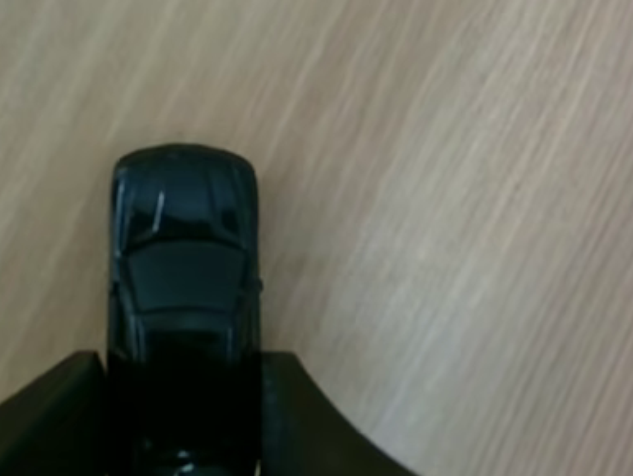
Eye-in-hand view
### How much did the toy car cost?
I can't tell from the photo.

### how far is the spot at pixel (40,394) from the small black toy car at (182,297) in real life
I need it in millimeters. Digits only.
26

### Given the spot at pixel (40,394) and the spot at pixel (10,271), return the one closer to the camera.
spot at pixel (40,394)

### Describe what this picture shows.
A dark toy car sits between the black fingers of a gripper, seen from above over a surface with a light wood grain.

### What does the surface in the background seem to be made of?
It looks like wood or a wood-look laminate.

